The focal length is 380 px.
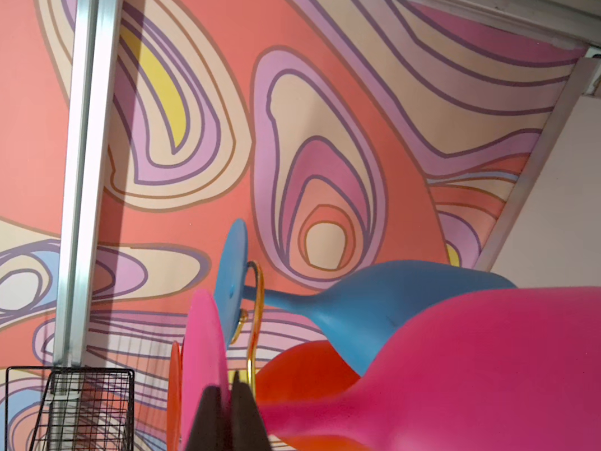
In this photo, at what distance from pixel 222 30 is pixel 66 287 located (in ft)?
0.890

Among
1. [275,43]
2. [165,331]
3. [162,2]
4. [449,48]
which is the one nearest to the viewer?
[162,2]

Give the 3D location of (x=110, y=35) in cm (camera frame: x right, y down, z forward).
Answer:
(-14.8, -13.9, 25.9)

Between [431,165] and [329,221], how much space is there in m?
0.123

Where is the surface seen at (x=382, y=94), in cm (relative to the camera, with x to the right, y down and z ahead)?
(7.7, -12.4, 39.2)

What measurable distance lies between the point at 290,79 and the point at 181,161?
0.131 meters

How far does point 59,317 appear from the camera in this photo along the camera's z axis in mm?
346

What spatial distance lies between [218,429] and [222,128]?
314 mm

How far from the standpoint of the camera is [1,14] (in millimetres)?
251

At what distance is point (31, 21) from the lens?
26.1cm

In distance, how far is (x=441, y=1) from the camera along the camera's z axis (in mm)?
358

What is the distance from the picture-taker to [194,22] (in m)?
0.305

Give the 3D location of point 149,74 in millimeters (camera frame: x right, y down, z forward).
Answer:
(-137, -129, 312)

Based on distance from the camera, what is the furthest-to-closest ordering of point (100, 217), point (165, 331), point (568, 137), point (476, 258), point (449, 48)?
point (476, 258)
point (165, 331)
point (568, 137)
point (449, 48)
point (100, 217)

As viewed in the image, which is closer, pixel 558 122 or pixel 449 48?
pixel 449 48

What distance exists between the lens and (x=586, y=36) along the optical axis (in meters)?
0.390

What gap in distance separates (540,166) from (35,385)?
0.629 m

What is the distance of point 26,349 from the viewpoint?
407 mm

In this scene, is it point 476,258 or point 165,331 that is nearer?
point 165,331

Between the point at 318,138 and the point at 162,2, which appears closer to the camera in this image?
the point at 162,2

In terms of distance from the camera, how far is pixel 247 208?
1.333 ft

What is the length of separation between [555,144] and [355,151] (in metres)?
0.191

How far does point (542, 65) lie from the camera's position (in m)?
0.427
